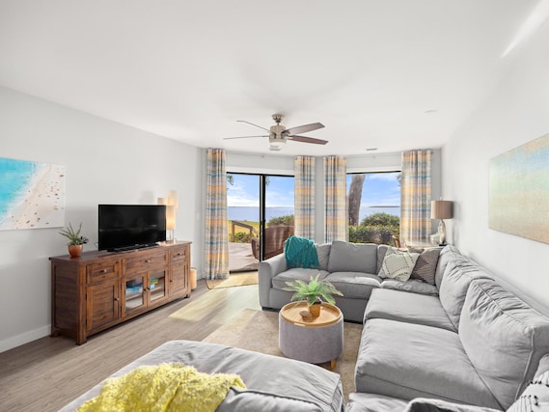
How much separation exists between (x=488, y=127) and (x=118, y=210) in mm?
4390

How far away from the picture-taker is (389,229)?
615 cm

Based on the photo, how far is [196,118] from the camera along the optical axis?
381 centimetres

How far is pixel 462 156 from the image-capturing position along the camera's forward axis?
3.78 m

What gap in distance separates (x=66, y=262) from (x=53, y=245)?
415 millimetres

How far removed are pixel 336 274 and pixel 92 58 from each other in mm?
3593

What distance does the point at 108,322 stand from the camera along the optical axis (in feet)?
11.0

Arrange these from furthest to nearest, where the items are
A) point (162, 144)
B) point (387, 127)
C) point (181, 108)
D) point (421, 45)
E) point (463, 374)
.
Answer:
point (162, 144) → point (387, 127) → point (181, 108) → point (421, 45) → point (463, 374)

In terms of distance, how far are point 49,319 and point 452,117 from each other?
5.47 metres

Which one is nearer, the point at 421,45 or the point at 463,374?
the point at 463,374

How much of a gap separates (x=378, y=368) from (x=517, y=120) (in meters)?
2.11

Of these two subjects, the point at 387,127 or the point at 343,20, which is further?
the point at 387,127

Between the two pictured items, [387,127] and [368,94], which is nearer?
[368,94]

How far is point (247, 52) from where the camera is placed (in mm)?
2177

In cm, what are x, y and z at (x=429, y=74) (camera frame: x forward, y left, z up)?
(244, -138, 116)

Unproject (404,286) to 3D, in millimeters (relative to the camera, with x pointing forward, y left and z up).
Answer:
(3332, -1573, -965)

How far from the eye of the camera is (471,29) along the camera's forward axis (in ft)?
5.93

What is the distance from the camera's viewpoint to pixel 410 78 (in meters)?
2.52

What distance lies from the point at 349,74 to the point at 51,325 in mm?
4147

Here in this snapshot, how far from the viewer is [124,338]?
10.6ft

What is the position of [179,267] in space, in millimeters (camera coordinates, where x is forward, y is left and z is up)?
(4450, 1461, -962)

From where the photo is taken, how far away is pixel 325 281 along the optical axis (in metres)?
3.60

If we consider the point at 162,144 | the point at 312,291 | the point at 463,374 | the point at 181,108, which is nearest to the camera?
the point at 463,374
